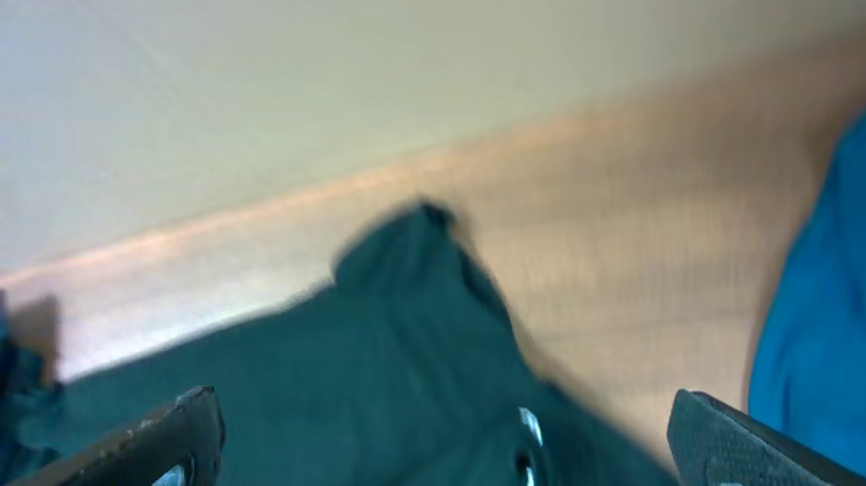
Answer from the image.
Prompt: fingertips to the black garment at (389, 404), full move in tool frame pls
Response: left: 5.8 cm, down: 22.0 cm, forward: 22.9 cm

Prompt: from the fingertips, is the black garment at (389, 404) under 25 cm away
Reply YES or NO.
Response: NO

